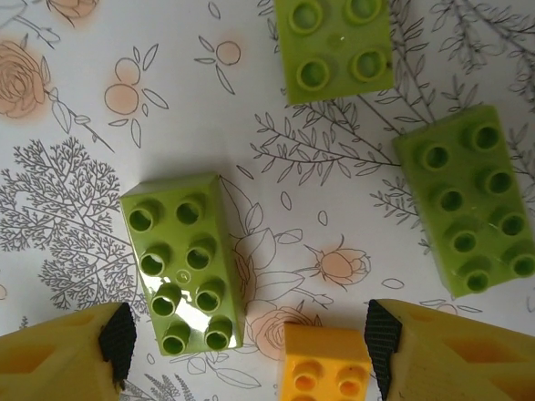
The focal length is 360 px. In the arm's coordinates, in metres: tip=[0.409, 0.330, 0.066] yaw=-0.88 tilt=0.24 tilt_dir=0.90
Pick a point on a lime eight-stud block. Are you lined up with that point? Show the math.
Lime eight-stud block: pixel (184, 264)
Going straight down, the gripper lands at: (254, 247)
Offset right in the image ≈ -0.024 m
Offset up in the image ≈ 0.002 m
Image right, in the arm's axes = (cos(yaw), sin(yaw)) = (cos(-0.88), sin(-0.88)) = (0.637, -0.771)
Image up, in the arm's axes = (-sin(yaw), cos(yaw)) = (0.771, 0.637)
Move = offset right · image right + offset up · image up = -0.024 · (0.637, -0.771) + 0.002 · (0.771, 0.637) = (-0.014, 0.020) m
Goal = tip + move = (0.409, 0.330) + (-0.014, 0.020) = (0.395, 0.350) m
Length of the move = √((-0.014)² + 0.020²) = 0.024 m
Lined up (within 0.02 m)? 0.024 ≥ 0.02, so no
